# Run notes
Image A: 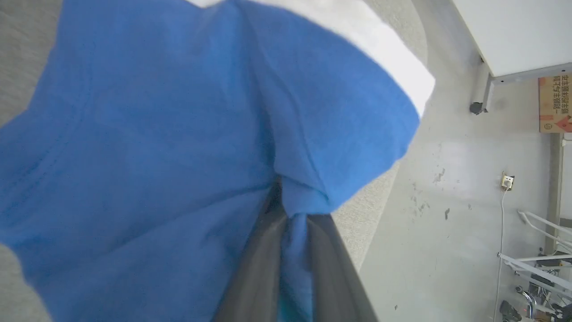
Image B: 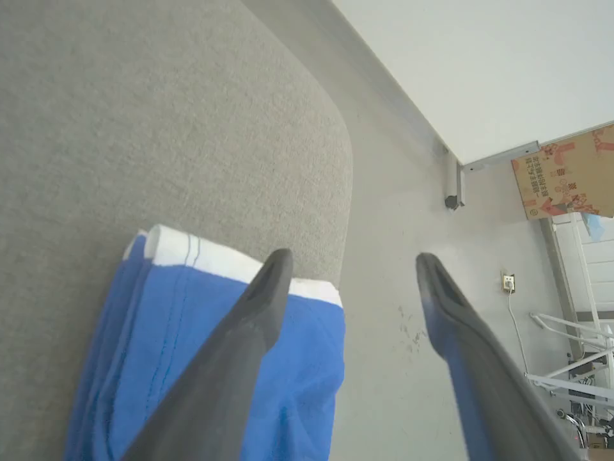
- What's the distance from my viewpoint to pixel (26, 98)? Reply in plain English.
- In this image, the depth of pixel (26, 98) is roughly 0.169 m.
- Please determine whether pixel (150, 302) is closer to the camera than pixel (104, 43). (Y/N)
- Y.
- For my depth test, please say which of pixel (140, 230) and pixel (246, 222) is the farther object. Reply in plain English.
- For pixel (140, 230) versus pixel (246, 222), the deeper object is pixel (246, 222).
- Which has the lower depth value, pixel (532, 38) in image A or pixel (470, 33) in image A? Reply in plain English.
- In the depth comparison of pixel (532, 38) in image A and pixel (470, 33) in image A, the closer one is pixel (532, 38) in image A.
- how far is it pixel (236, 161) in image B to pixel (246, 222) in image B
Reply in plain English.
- A string stretched from pixel (236, 161) in image B to pixel (246, 222) in image B would measure 0.050 m.
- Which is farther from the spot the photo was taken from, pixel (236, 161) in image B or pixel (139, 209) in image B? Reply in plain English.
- Checking pixel (236, 161) in image B against pixel (139, 209) in image B, the farther from the camera turns out to be pixel (236, 161) in image B.
